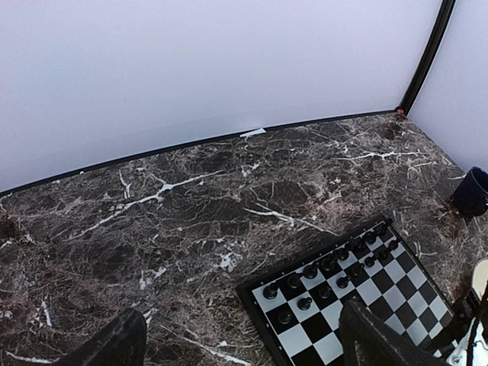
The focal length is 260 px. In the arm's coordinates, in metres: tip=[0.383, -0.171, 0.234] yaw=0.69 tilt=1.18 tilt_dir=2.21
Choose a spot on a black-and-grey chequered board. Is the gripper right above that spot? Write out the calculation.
Black-and-grey chequered board: pixel (395, 287)
Going straight down, the gripper lands at: (221, 363)
Error right in the picture ~ 0.247 m
Error up in the picture ~ 0.080 m
Picture right, in the arm's axes = (cos(yaw), sin(yaw)) = (cos(0.69), sin(0.69)) = (0.771, 0.637)
Picture up, in the arm's axes = (-sin(yaw), cos(yaw)) = (-0.637, 0.771)
Move = error right * picture right + error up * picture up = 0.247 * (0.771, 0.637) + 0.080 * (-0.637, 0.771) = (0.139, 0.219) m
Goal = tip + move = (0.383, -0.171) + (0.139, 0.219) = (0.522, 0.048) m
Distance to move = sqrt(0.139**2 + 0.219**2) = 0.259 m
Lined up (within 0.02 m)? 0.259 >= 0.02, so no
